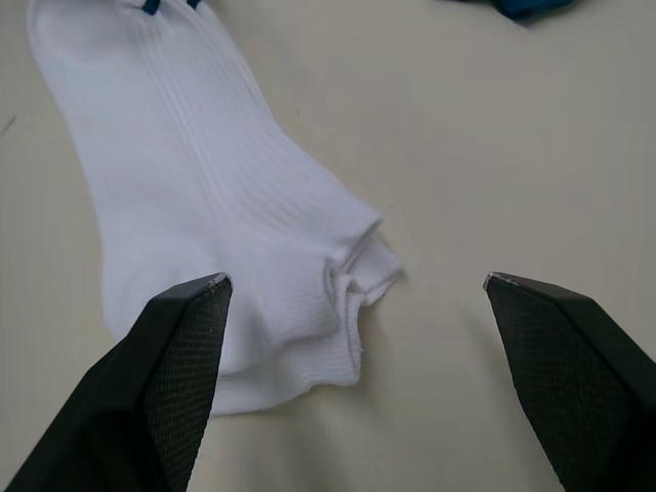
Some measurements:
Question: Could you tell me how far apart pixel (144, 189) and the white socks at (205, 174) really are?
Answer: About 1.0 inches.

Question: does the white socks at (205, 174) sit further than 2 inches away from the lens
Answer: Yes.

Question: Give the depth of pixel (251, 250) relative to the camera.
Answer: About 5.3 inches.

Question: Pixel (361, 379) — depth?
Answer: About 4.8 inches.

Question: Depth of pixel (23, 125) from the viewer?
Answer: About 6.9 inches.

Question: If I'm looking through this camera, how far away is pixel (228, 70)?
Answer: About 7.0 inches.

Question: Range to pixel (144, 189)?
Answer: About 6.1 inches.

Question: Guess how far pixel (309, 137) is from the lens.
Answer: About 6.5 inches.

